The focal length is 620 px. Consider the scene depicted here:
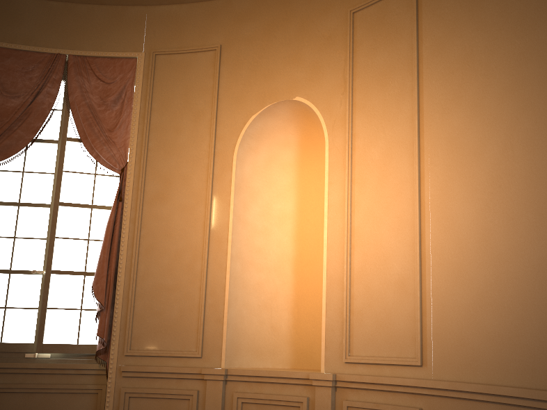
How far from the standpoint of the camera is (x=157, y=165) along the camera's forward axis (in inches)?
224

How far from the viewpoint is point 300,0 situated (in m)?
5.45

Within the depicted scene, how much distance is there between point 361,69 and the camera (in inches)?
190

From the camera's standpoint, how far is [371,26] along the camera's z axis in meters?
4.83

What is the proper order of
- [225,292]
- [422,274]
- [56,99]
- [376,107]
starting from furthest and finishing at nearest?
[56,99] > [225,292] > [376,107] > [422,274]

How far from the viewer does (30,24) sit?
6050 mm

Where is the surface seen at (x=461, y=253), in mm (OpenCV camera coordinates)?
(1160, 300, 3739)

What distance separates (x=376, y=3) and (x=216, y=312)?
9.27ft

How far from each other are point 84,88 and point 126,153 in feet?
2.51

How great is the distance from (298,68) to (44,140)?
2.54 m

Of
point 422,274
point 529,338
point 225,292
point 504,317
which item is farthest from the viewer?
point 225,292

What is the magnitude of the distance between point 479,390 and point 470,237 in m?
0.90

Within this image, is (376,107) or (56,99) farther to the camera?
(56,99)

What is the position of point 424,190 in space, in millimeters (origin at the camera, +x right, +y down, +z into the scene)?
(1024, -97, 4111)

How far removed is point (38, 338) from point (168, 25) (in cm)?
308

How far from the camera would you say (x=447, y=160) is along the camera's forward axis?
3962 millimetres

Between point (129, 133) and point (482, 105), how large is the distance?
3364mm

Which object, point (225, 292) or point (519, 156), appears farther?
point (225, 292)

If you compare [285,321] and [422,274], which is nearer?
[422,274]

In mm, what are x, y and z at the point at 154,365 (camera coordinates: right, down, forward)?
(-999, 1350, 5282)

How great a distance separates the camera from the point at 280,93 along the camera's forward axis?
5362 mm

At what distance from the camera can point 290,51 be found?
212 inches

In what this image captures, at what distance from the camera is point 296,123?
5.55 metres
